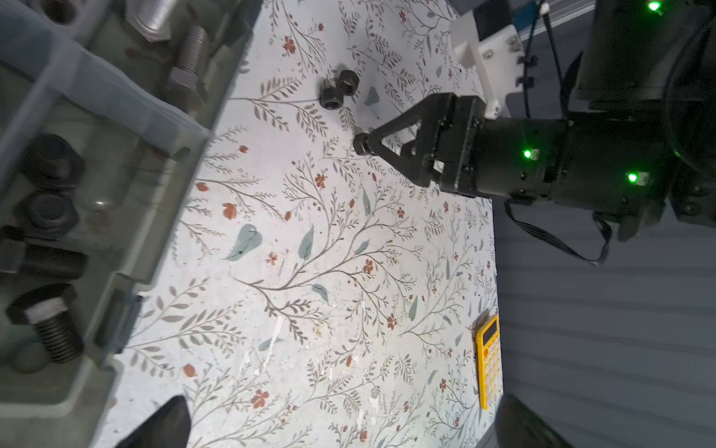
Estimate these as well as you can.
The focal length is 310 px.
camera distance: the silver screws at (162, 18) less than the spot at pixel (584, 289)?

yes

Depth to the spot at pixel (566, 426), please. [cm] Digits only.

60.7

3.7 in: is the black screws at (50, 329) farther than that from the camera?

yes

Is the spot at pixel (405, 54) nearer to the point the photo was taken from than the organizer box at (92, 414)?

no

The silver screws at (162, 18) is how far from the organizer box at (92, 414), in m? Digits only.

0.195

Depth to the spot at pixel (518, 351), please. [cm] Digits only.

66.1

